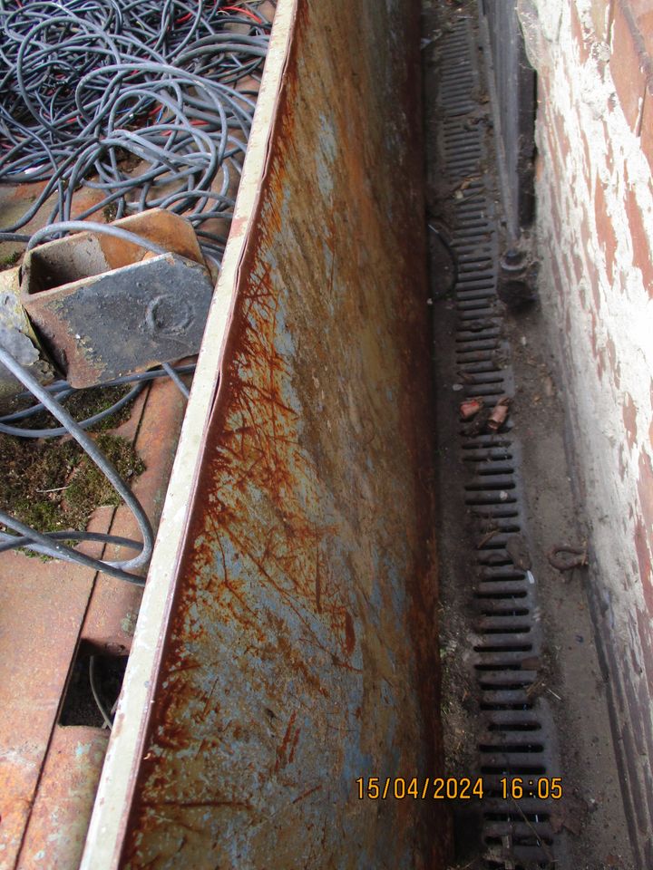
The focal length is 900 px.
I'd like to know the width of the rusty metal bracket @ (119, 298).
8.3 inches
